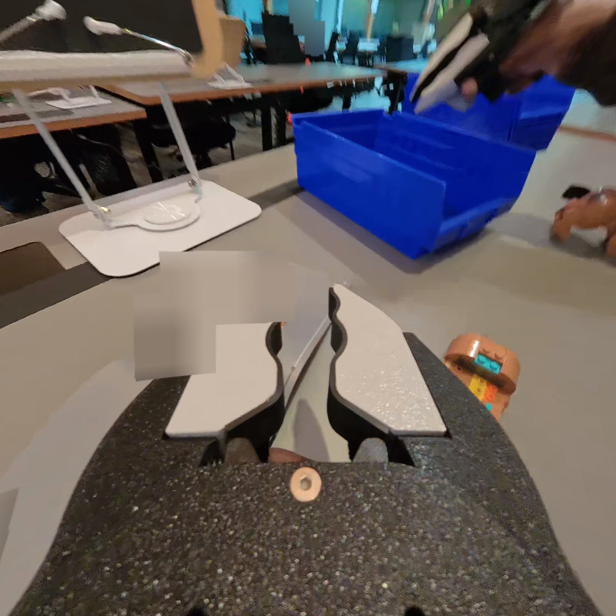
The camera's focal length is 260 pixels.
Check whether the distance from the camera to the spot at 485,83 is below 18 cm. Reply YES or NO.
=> NO.
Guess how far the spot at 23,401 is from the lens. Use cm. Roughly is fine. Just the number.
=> 19
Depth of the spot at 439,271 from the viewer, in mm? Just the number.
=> 325
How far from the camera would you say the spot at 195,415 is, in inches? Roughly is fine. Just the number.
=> 3
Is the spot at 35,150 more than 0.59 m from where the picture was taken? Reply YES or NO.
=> YES.
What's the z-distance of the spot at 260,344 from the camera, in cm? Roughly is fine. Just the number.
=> 9
